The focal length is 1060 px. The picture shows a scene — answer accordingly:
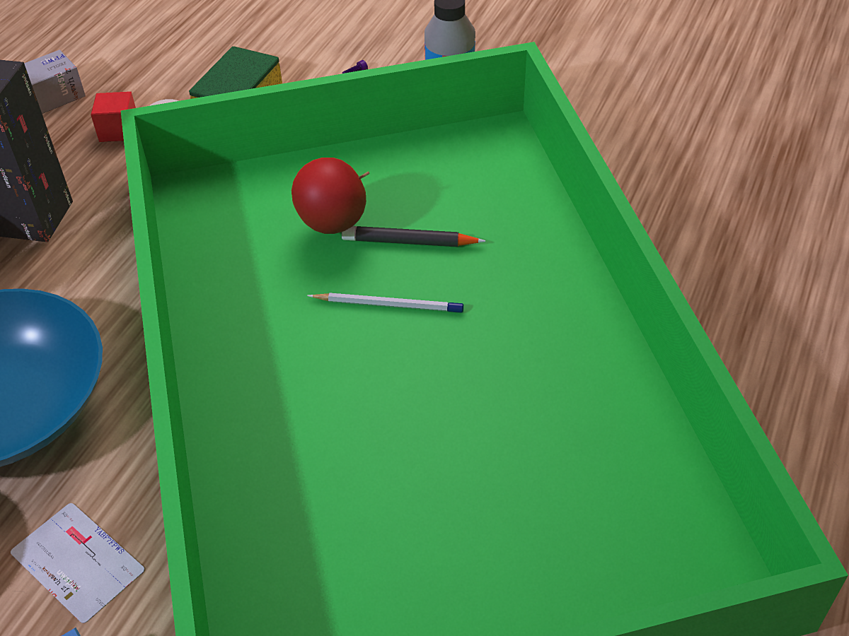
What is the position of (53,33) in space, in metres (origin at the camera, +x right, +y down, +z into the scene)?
(-0.421, -0.323, 1.202)

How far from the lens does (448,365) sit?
2.805ft

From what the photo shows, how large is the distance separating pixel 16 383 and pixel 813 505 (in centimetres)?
61.9

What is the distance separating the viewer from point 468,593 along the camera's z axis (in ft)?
2.36

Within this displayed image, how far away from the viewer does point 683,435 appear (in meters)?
0.80

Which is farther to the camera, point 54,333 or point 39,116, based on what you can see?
point 39,116

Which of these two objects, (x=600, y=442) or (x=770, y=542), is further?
(x=600, y=442)

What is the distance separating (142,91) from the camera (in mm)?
1123

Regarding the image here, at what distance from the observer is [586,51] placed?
1154mm

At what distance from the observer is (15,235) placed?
0.97m

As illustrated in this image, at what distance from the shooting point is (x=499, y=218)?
0.97 meters

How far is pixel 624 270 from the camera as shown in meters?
0.89

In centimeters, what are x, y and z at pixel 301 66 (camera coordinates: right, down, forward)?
(-13.3, -27.3, 114.8)

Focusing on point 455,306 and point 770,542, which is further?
point 455,306

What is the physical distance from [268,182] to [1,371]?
0.990 ft

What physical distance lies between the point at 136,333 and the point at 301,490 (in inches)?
8.64

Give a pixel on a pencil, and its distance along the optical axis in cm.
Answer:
[390, 302], 89.4 cm

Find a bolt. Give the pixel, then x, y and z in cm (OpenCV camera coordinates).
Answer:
[357, 67], at (-7.1, -26.7, 112.8)

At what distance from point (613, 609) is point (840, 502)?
0.19m
